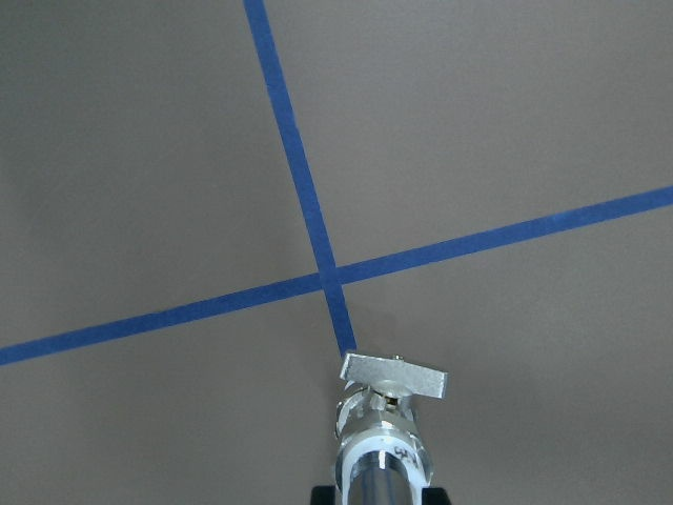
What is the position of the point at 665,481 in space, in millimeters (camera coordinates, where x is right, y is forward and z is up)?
(187, 275, -132)

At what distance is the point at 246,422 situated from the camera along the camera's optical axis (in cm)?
27.9

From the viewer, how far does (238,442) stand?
0.281m

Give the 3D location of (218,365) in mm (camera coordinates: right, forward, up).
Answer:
(-67, 275, -65)

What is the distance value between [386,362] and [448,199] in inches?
3.70

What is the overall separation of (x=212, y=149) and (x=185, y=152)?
0.049 feet

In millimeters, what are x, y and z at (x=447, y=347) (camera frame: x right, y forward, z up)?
(61, 269, -54)

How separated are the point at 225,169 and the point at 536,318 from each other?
0.615 feet

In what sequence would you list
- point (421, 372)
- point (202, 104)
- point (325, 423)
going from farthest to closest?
point (325, 423) > point (202, 104) > point (421, 372)

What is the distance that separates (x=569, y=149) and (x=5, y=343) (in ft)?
1.085

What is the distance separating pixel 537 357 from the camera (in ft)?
0.880

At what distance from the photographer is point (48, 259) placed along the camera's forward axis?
27.1 centimetres

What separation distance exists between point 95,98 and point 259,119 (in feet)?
0.291

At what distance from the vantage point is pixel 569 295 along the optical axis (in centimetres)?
26.3

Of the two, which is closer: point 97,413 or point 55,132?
point 55,132

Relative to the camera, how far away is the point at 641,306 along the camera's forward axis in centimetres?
26.2

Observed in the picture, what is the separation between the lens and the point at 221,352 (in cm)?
27.4

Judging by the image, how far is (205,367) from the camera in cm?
27.6

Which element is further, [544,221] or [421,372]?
[544,221]

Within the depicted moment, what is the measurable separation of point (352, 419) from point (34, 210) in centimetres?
20.6

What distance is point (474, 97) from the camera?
0.825 ft

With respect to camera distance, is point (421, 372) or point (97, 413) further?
point (97, 413)

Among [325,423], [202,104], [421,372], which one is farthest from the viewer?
[325,423]
